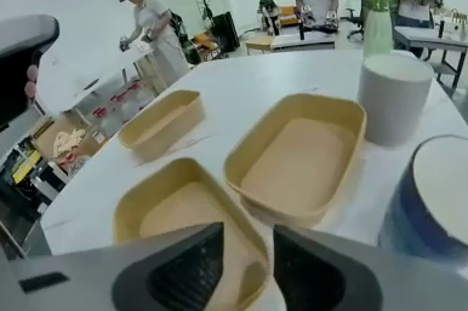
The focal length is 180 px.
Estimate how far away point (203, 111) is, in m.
0.340
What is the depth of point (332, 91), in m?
0.304
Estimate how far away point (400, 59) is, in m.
0.160
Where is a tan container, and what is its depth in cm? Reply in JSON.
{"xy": [291, 163], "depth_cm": 21.7}
